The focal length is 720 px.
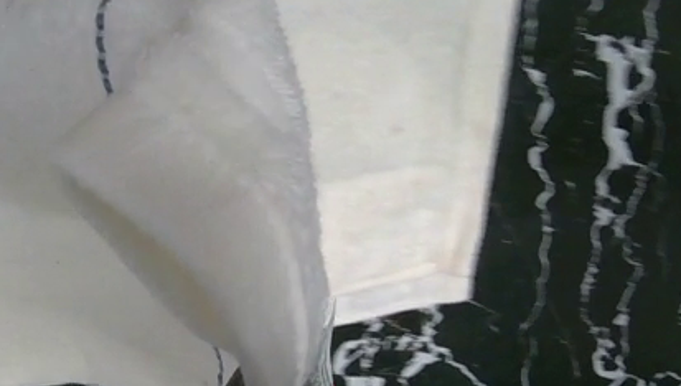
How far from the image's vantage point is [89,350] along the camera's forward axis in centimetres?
28.2

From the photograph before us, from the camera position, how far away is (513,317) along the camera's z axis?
0.355 metres

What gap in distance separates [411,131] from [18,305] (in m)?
0.165

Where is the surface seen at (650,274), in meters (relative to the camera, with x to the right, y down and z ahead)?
(0.156, 0.042, 0.371)

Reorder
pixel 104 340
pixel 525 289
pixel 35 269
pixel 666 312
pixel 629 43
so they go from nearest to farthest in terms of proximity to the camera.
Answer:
1. pixel 35 269
2. pixel 104 340
3. pixel 629 43
4. pixel 525 289
5. pixel 666 312

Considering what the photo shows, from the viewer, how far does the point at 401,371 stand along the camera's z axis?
34.7 cm

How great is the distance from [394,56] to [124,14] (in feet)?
0.311

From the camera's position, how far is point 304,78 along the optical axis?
257 millimetres

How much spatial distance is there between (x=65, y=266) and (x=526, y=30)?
0.646ft

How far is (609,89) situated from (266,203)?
0.656 feet

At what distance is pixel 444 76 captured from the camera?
0.276 metres

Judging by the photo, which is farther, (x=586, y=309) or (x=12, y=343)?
(x=586, y=309)

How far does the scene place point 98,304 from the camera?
0.272 metres

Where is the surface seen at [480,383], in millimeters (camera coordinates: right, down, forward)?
(73, 99, 369)

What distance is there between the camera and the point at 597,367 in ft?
1.286

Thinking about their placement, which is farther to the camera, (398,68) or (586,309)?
(586,309)

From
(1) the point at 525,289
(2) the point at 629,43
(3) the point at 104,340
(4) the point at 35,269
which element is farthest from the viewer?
(1) the point at 525,289

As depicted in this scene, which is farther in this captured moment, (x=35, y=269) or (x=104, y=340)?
(x=104, y=340)

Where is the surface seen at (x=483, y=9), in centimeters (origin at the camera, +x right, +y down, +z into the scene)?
(5.0, -6.4, 26.4)

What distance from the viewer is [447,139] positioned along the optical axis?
29.0cm

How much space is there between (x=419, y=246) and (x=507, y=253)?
0.160 ft

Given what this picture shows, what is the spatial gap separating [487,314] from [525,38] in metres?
0.132

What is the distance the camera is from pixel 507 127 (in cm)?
30.3
